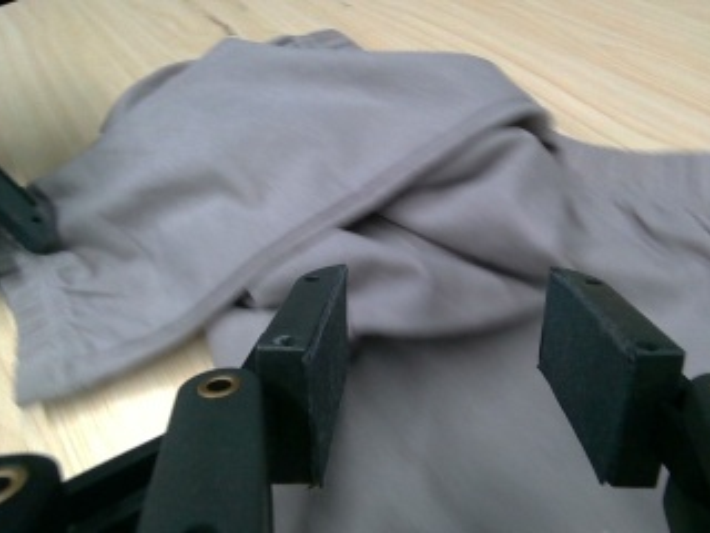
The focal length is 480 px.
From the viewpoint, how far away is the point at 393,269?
6.69 inches

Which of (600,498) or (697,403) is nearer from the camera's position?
(697,403)

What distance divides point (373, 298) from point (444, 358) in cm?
3.2

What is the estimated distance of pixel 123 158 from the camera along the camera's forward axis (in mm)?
237

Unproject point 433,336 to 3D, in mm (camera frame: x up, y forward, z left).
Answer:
(-24, 167, -28)

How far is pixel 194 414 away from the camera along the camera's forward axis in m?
0.064

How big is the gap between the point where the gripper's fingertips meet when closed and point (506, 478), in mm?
62

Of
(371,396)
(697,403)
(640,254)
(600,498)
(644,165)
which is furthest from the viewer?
(644,165)

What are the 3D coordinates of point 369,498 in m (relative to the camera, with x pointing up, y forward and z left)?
(-0.070, 0.145, -0.005)

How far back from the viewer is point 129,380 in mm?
190

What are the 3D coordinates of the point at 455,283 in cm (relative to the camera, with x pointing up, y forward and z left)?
(-0.6, 17.0, -3.6)

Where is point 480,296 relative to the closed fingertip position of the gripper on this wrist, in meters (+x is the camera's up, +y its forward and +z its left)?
(-0.004, 0.058, -0.026)

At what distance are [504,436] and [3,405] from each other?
0.600 ft

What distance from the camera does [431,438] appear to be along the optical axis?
0.486 ft

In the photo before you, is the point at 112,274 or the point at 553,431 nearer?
the point at 553,431

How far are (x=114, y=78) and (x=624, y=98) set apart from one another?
0.318 metres

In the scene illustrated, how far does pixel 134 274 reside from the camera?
214mm

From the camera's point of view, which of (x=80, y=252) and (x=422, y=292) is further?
(x=80, y=252)

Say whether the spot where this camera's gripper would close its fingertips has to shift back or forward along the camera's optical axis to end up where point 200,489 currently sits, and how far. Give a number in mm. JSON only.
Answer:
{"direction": "back", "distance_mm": 59}

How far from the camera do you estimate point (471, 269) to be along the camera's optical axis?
17.1cm

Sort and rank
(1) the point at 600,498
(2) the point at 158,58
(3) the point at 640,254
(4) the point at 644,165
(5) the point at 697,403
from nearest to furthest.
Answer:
(5) the point at 697,403, (1) the point at 600,498, (3) the point at 640,254, (4) the point at 644,165, (2) the point at 158,58

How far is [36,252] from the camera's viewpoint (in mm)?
224

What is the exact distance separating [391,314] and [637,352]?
106 millimetres

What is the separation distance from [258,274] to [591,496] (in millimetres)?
131

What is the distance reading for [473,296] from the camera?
0.169 metres

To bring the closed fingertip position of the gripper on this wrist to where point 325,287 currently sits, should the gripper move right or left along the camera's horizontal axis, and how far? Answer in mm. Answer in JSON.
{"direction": "left", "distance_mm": 25}

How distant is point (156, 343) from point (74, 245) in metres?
0.068
